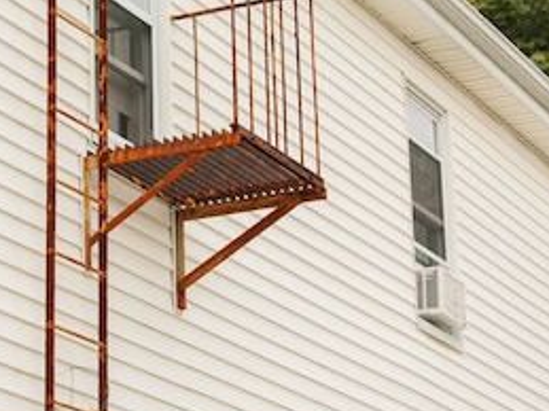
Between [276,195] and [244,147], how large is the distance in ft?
3.34

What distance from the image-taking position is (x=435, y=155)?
1609 centimetres

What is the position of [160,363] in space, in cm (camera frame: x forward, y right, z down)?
(1112, -63, 87)

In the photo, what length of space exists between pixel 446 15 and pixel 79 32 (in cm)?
513

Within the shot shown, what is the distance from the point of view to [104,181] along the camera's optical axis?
34.7ft

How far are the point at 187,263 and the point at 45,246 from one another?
165 cm

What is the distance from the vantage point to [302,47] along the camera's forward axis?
13.7 meters

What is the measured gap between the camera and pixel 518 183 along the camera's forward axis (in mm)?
17722

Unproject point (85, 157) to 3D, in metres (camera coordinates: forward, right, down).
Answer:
(10.70, -1.00, -0.25)

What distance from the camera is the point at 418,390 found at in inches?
574

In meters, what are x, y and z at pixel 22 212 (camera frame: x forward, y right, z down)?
(10.05, -1.26, 0.04)

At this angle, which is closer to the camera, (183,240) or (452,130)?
(183,240)

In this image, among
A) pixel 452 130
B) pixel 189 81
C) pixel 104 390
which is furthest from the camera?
pixel 452 130

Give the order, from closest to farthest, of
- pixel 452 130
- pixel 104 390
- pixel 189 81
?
pixel 104 390 < pixel 189 81 < pixel 452 130

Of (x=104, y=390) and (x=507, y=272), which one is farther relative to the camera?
(x=507, y=272)

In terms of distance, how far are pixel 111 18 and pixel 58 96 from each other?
3.58 ft

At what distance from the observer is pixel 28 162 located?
33.4ft

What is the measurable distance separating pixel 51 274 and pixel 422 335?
5418 mm

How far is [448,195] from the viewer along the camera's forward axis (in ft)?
52.7

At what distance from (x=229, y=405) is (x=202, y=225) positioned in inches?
42.0

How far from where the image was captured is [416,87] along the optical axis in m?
15.8

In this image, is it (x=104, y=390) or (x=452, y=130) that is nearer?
(x=104, y=390)

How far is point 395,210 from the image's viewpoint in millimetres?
14861
